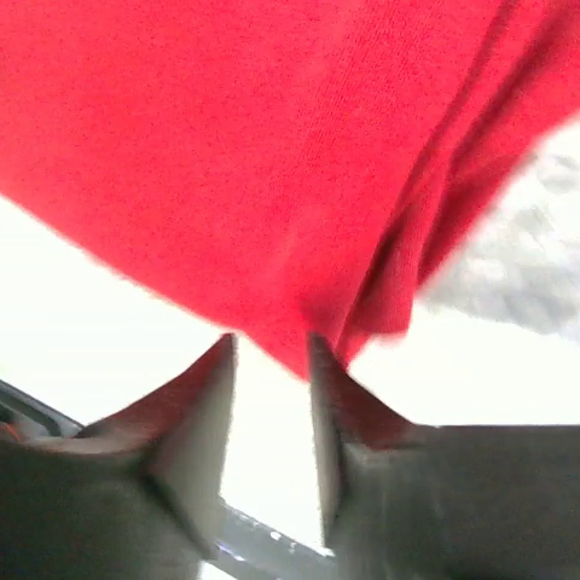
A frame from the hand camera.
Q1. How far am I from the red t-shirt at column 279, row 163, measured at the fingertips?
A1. Looks like 0.056 m.

